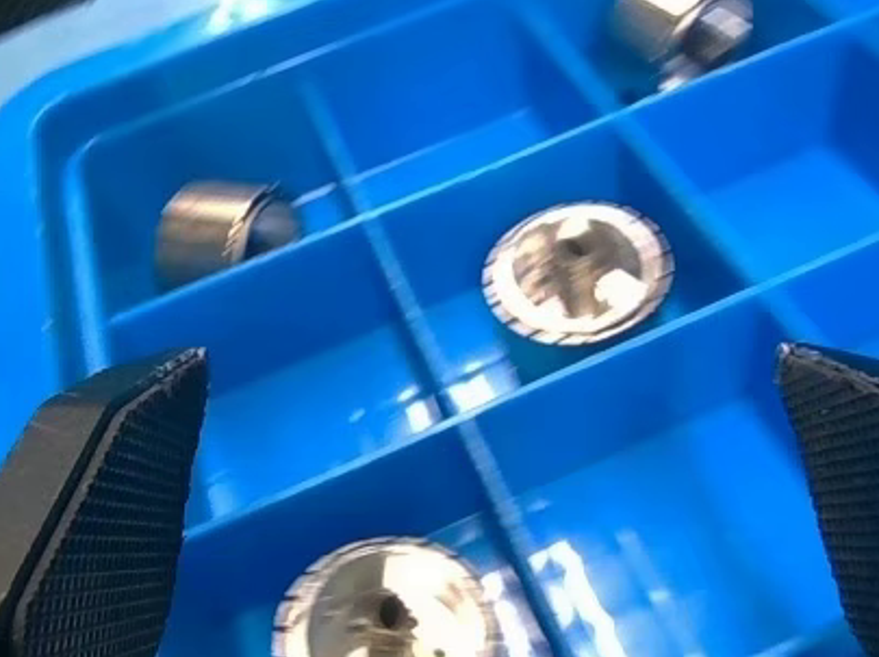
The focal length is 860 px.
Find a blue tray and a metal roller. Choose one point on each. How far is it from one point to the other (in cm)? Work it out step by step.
Blue tray: pixel (875, 174), depth ≈ 19.1 cm
Metal roller: pixel (220, 224), depth ≈ 18.5 cm
Gap in the image plane ≈ 14.6 cm
Depth gap = 19.1 - 18.5 = 0.6 cm
Straight-line distance = sqrt(gap in the image plane^2 + depth gap^2) = sqrt(14.6^2 + 0.6^2) = 14.6 cm
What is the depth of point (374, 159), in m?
0.220
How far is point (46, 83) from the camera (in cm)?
19.5
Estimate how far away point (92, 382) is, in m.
0.088
